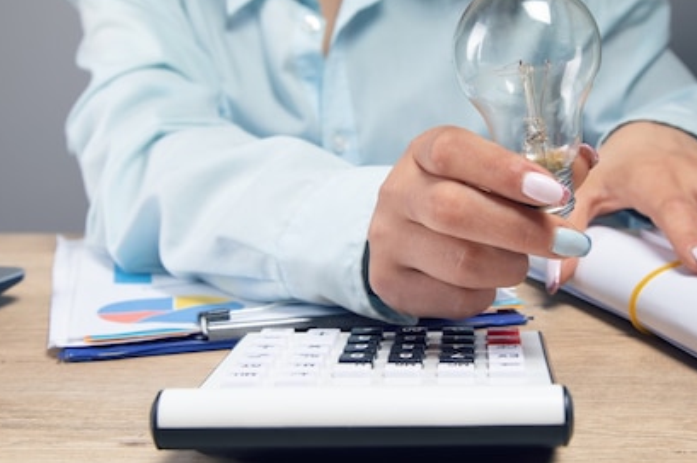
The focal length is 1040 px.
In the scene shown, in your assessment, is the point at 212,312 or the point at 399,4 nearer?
the point at 212,312

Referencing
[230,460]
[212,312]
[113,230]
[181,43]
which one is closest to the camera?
[230,460]

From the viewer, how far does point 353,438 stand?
1.26ft

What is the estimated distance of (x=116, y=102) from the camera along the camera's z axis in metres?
0.84

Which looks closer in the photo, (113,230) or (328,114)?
(113,230)

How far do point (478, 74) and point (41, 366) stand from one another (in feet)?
0.94

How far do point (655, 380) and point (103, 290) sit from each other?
0.38m

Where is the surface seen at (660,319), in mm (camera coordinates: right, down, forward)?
(163, 46, 540)

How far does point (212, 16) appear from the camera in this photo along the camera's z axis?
3.40 feet

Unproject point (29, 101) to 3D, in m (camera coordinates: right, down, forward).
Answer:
(-0.49, -0.20, 1.63)

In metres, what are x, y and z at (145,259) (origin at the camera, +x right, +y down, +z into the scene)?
(-0.15, 0.02, 0.76)

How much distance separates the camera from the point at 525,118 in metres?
0.47

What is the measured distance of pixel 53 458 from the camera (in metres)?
0.43

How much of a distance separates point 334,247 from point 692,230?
21 centimetres

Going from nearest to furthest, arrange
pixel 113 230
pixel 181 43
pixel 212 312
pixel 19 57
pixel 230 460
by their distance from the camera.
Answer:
pixel 230 460 < pixel 212 312 < pixel 113 230 < pixel 181 43 < pixel 19 57

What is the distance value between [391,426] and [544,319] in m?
0.26

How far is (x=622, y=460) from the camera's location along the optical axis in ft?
1.31

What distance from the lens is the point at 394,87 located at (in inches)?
40.7

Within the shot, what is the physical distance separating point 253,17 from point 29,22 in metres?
0.70

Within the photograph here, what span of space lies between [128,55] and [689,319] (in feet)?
1.82

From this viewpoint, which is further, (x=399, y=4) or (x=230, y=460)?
(x=399, y=4)

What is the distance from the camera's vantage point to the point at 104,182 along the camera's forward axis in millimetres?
795

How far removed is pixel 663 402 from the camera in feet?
1.52
